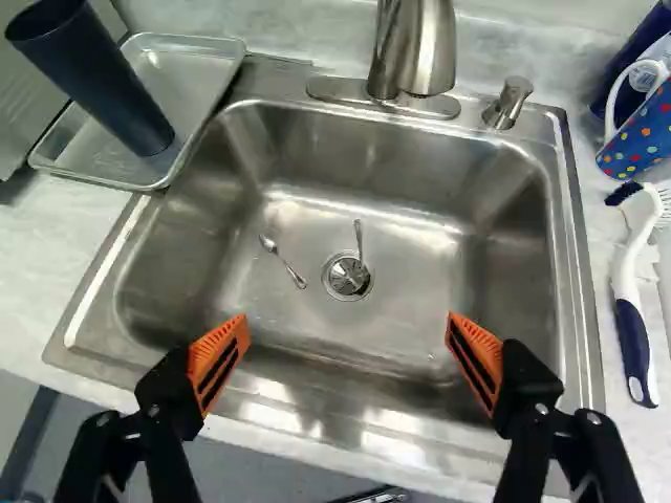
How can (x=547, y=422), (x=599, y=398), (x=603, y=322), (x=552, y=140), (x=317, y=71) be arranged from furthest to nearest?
(x=317, y=71), (x=552, y=140), (x=603, y=322), (x=599, y=398), (x=547, y=422)

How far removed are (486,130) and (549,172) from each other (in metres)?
0.11

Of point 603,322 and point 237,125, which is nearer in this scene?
point 603,322

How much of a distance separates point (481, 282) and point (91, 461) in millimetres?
513

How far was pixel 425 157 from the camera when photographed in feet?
1.48

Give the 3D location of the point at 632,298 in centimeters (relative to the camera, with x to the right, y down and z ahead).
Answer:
(34.8, 4.5, 29.4)

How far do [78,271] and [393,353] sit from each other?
490 mm

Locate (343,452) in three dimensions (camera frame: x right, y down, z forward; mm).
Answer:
(-2, 191, 249)

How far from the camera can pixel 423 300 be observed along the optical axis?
512 mm

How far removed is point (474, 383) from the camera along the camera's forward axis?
14.2cm

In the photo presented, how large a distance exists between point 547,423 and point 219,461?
1283mm

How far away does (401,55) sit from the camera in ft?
0.63

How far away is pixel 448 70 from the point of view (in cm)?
18.5

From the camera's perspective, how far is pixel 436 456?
9.73 inches

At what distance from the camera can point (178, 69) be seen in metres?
0.45

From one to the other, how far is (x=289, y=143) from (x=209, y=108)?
14.5cm

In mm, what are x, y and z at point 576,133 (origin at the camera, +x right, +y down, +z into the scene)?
(380, -210, 404)

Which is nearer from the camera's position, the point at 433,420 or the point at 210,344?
the point at 210,344

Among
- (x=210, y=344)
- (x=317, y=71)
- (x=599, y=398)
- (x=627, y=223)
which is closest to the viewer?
(x=210, y=344)

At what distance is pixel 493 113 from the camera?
1.299 ft

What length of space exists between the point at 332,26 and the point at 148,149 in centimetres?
35.3

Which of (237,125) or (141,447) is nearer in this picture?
(141,447)

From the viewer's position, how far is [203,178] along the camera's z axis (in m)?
0.42
